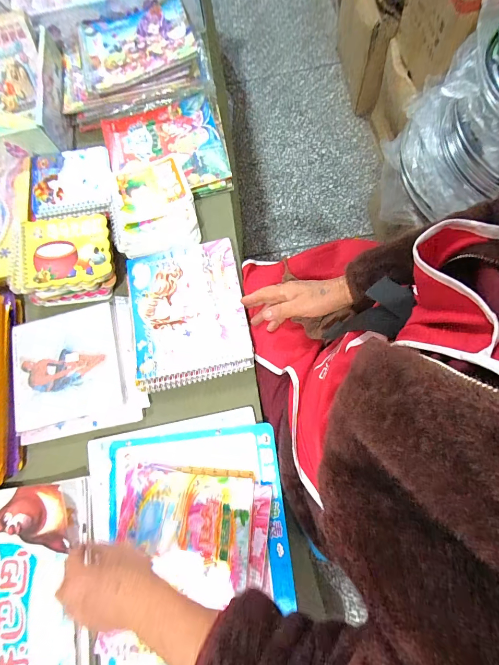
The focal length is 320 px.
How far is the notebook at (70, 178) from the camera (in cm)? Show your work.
Opposite edges: (30, 183), (111, 183)
Actual size ≈ 15.2 cm
Apparent size = 111 − 30 = 81 px
Depth = focal length × actual size / apparent size = 320 × 15.2 / 81 = 60.0 cm
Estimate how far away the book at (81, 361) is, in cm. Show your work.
Opposite edges: (14, 424), (148, 396)
Actual size ≈ 22.3 cm
Apparent size = √((148 − 14)² + (424 − 396)²) = 137 px
Depth = focal length × actual size / apparent size = 320 × 22.3 / 137 = 52.1 cm
